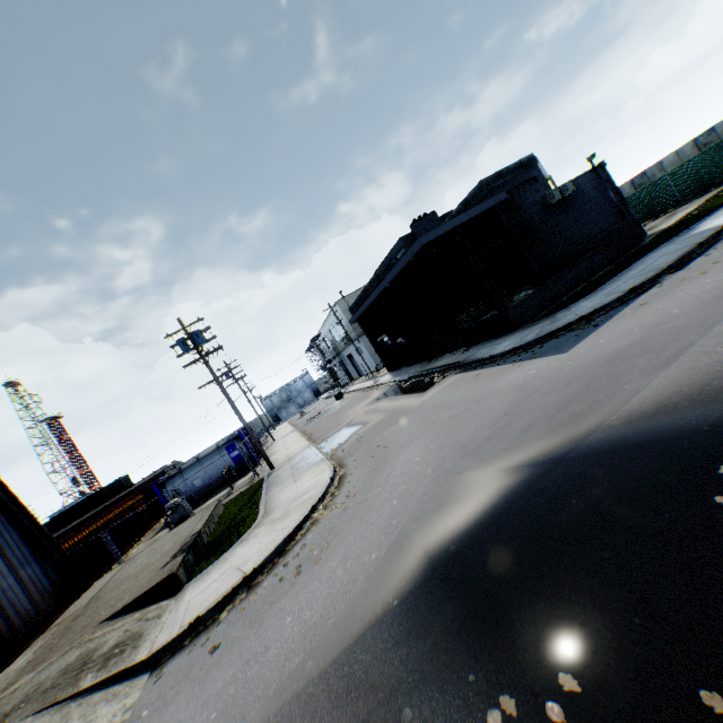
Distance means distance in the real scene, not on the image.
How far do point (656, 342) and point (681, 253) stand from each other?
7363 mm

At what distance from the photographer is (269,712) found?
4.29 metres

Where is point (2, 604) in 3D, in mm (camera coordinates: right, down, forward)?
(-12061, 8186, 12156)

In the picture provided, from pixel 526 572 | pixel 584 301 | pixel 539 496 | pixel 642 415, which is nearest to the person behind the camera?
pixel 526 572

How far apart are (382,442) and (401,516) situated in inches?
234

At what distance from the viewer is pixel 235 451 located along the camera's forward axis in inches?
1069

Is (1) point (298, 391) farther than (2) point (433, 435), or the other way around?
(1) point (298, 391)

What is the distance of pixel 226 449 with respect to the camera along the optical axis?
2712 cm

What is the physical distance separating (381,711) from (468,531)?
2.43 metres

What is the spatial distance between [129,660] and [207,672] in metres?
2.79

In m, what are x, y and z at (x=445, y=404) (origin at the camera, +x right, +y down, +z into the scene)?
(2.92, 1.51, 12.53)

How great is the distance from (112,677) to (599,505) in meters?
9.21

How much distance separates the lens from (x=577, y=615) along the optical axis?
325 centimetres

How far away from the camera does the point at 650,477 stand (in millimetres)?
4242

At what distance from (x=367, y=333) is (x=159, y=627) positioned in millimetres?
27308

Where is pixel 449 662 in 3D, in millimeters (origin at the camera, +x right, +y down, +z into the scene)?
(859, 2954, 3547)

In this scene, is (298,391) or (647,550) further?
(298,391)

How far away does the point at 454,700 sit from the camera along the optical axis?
318cm

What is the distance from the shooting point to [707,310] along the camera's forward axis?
7.49m

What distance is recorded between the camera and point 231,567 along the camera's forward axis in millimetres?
9156

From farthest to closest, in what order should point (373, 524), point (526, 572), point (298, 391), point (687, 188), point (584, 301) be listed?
point (298, 391) > point (687, 188) > point (584, 301) > point (373, 524) > point (526, 572)

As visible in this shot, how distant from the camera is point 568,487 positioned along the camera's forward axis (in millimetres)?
4902

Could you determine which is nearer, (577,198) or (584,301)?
(584,301)
